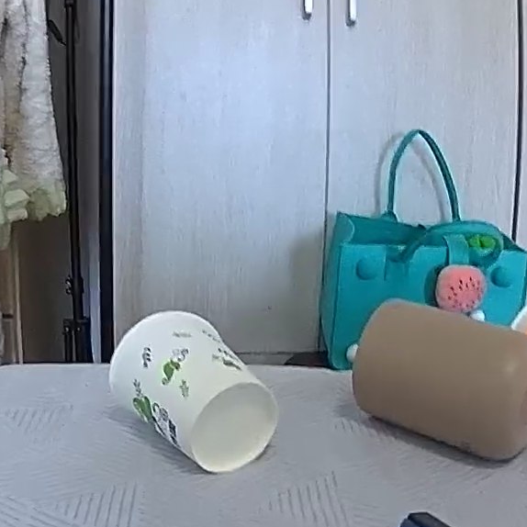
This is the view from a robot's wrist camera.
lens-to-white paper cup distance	348 mm
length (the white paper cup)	98 mm
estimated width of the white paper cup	57 mm
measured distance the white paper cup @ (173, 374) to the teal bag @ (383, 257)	607 mm
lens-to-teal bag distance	868 mm
